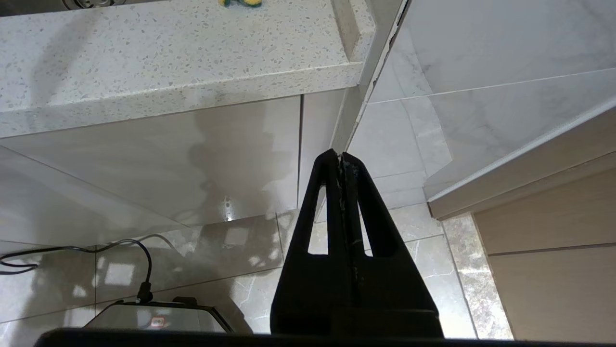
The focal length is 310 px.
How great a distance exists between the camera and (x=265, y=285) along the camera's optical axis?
978mm

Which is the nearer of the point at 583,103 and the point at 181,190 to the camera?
the point at 583,103

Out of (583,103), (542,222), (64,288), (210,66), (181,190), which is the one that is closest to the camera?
(210,66)

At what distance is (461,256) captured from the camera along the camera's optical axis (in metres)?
1.064

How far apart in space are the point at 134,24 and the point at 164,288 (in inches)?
35.40

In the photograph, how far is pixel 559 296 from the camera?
0.748m

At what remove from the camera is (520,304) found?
35.54 inches

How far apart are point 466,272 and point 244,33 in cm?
106.9

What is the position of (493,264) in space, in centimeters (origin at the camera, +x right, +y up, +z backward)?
(57.9, -29.4, -99.2)

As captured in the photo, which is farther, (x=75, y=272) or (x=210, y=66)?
(x=75, y=272)

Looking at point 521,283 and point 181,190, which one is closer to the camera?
point 181,190

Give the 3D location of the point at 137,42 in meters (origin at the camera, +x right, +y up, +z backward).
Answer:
(-0.159, 0.118, -0.276)

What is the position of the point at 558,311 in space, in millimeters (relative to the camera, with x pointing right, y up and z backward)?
(605, -343, -762)

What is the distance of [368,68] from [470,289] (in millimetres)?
1005

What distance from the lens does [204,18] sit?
288mm

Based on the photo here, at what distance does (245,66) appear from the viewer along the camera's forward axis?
0.274 m

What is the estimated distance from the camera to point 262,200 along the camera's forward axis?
0.817 metres

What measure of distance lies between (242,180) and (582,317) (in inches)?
32.05

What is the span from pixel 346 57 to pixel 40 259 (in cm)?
120.5

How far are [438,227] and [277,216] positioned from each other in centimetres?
56.6

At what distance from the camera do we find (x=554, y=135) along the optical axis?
549 millimetres

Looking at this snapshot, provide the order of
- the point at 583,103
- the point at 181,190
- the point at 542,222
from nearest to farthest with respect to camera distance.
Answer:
the point at 583,103, the point at 181,190, the point at 542,222

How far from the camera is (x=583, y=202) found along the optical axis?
62.7 centimetres
